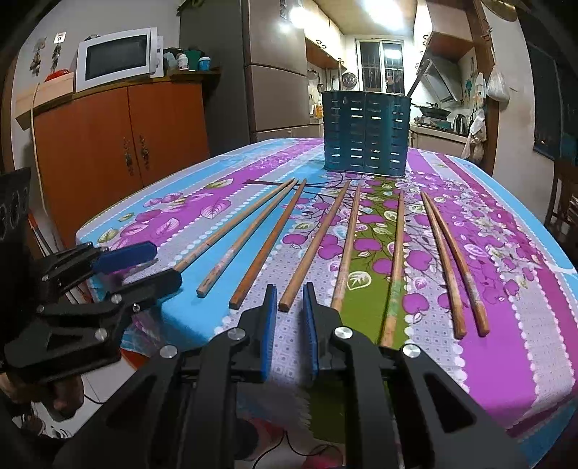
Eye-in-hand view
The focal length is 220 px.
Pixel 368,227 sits 19.8 centimetres from the camera.
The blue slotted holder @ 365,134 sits 30.5 centimetres from the camera.
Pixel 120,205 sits 32.7 centimetres from the camera.
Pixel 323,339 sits 7.7 centimetres from the camera.
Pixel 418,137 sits 133.9 centimetres from the camera.
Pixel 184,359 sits 6.6 centimetres from the camera.
